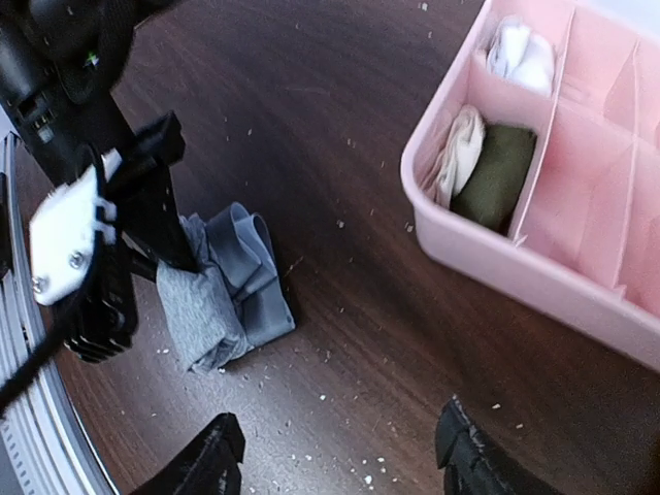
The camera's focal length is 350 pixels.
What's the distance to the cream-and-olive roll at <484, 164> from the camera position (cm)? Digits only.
19
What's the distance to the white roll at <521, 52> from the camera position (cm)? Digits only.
20
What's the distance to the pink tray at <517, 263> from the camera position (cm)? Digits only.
15
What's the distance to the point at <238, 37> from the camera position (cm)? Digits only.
34
